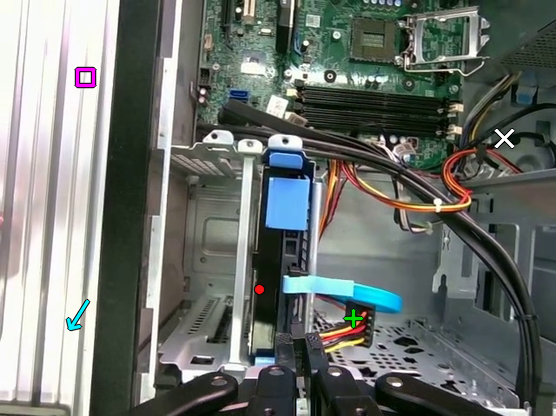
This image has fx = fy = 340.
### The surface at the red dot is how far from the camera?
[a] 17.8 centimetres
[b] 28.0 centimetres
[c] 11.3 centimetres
[a]

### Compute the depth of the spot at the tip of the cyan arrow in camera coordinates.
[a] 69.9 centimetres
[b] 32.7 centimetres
[b]

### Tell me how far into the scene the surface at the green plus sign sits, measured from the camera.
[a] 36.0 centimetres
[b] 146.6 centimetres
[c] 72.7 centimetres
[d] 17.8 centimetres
[d]

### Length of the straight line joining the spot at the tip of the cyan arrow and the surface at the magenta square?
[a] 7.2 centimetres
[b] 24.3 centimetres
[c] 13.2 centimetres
[b]

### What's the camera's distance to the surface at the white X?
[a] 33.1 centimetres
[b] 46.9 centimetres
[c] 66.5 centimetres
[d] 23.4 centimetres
[a]

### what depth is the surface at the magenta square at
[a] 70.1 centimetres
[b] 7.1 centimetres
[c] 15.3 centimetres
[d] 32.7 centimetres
[d]

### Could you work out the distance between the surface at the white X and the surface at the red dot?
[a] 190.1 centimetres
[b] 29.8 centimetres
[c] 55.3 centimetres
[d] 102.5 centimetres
[b]

